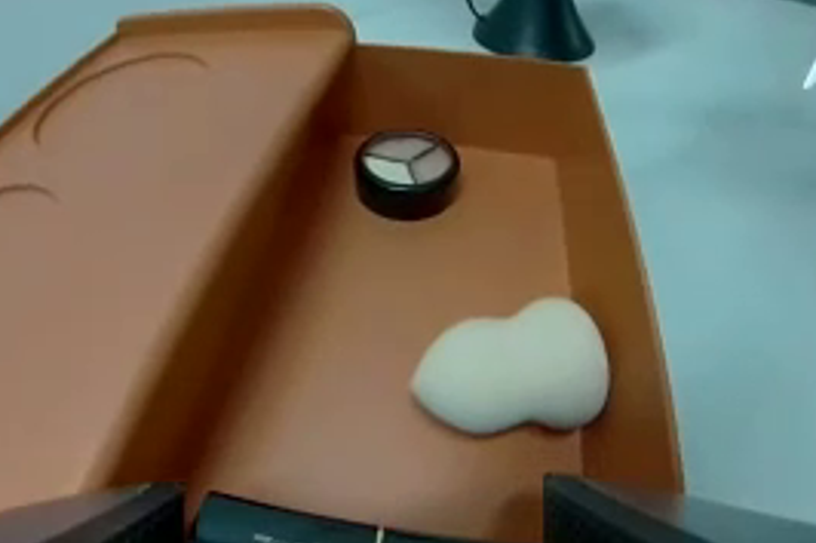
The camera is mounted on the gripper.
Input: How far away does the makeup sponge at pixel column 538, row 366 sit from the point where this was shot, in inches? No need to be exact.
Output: 5 inches.
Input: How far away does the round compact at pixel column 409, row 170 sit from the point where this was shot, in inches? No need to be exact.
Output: 8 inches.
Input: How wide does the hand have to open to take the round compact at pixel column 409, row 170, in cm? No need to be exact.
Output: 4 centimetres.
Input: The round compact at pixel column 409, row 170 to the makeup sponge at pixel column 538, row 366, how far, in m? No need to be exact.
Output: 0.11 metres.
